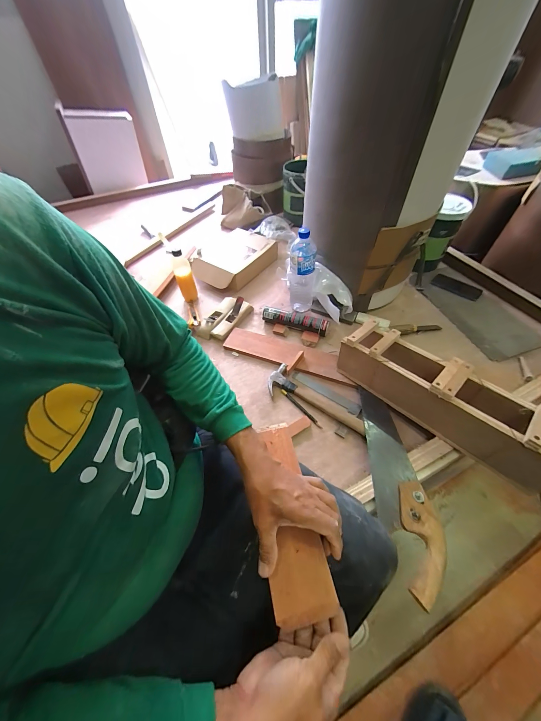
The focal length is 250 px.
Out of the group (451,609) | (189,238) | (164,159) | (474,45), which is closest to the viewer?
(474,45)

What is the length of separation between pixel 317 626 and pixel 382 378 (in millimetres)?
444

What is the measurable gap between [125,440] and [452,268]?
113.5 centimetres

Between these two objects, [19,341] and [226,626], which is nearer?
[19,341]

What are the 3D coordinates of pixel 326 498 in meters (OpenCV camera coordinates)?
(0.083, 0.205, 0.377)

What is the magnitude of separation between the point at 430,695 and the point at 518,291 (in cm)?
106.6

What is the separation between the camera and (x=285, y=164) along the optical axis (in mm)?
1049

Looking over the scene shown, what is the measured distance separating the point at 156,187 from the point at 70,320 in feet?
5.083

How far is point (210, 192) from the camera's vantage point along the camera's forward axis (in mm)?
1356

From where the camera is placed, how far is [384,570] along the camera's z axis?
379mm

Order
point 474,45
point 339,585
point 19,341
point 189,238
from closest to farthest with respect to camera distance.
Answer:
point 19,341 → point 339,585 → point 474,45 → point 189,238

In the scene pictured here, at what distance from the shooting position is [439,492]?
0.832 meters

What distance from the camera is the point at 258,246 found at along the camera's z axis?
984mm

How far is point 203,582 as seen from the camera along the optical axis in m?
0.352

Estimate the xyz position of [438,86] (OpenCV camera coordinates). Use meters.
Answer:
(0.284, -0.462, 0.429)

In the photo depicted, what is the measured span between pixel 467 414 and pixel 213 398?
47.0cm

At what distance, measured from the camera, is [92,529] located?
0.224 meters

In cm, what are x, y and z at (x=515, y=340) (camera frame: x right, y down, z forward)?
(70.0, -5.6, 72.7)

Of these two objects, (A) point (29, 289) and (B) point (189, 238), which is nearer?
(A) point (29, 289)

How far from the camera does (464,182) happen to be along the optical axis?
0.848 meters

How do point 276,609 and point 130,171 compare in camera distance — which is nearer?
point 276,609

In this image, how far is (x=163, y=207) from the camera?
4.508ft

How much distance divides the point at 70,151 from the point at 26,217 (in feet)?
5.884
